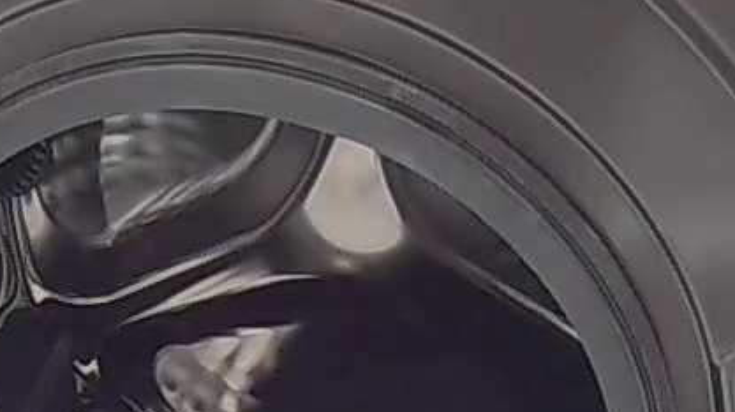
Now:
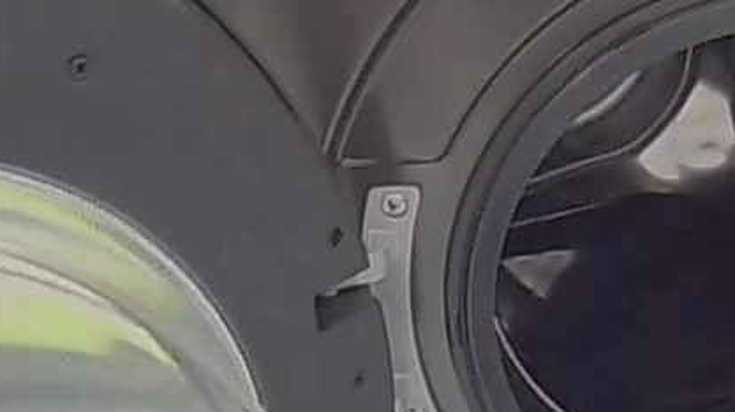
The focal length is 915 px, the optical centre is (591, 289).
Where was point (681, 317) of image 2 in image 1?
out of view
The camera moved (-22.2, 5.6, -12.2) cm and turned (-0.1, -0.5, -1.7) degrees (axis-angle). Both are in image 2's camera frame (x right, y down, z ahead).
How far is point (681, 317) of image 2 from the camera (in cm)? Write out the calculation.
In image 1: out of view, so can't triangulate
Estimated depth ≈ 64.5 cm
